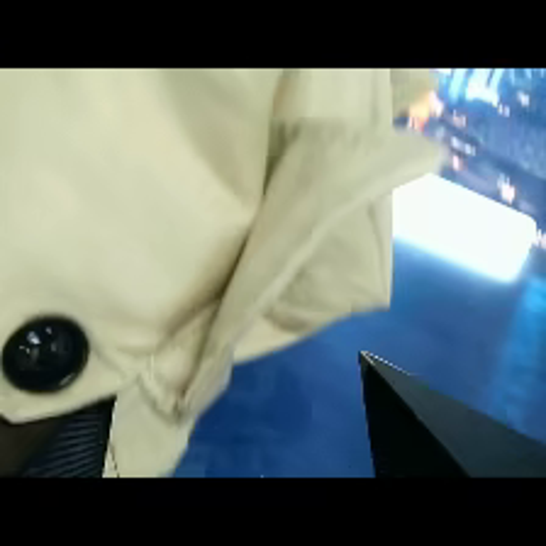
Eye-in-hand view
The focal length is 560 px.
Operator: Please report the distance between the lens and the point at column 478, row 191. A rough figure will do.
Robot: 14 inches
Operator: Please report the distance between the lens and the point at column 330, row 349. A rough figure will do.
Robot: 13 inches
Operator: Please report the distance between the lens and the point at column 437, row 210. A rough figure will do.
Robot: 13 inches
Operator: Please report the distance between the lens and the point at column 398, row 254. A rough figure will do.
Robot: 13 inches
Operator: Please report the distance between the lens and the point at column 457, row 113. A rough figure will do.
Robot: 14 inches
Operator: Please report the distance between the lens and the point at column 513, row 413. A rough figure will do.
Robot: 12 inches
